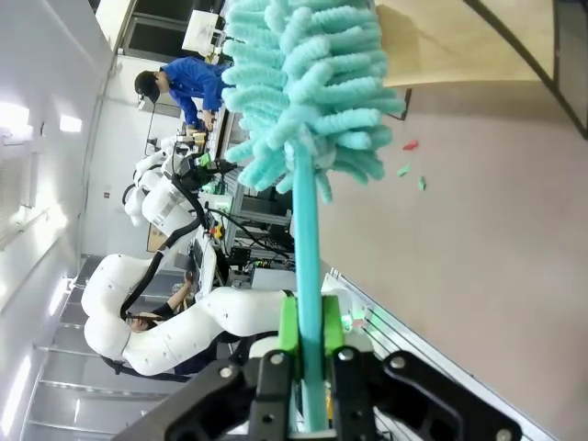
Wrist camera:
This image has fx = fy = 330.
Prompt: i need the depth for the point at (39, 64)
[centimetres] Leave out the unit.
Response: 209.3

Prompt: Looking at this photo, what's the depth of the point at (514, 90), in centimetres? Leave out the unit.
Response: 39.9

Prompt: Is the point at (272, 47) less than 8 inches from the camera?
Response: Yes.

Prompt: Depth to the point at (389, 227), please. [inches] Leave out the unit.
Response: 25.4

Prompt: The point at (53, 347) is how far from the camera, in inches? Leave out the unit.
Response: 113.4

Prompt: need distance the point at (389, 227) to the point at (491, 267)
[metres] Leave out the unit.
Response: 0.249

